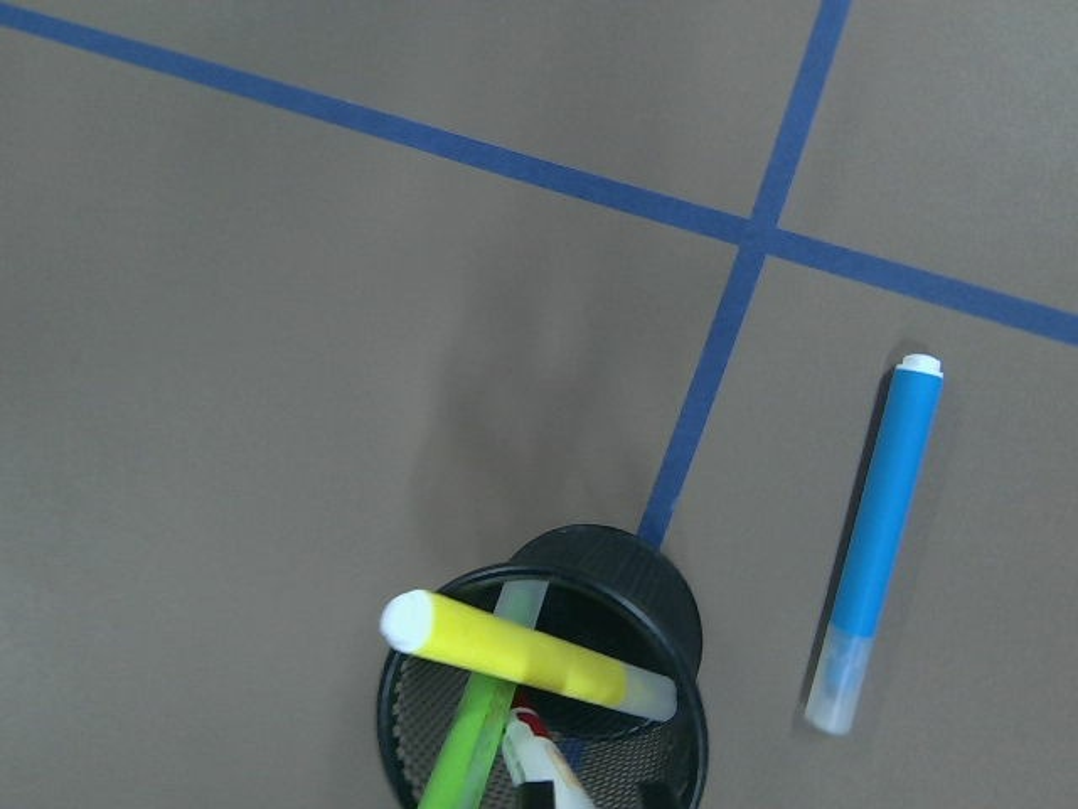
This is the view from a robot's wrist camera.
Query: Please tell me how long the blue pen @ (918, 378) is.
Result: 13.4 centimetres end to end.
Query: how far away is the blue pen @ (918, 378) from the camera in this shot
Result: It's 26.0 centimetres away.
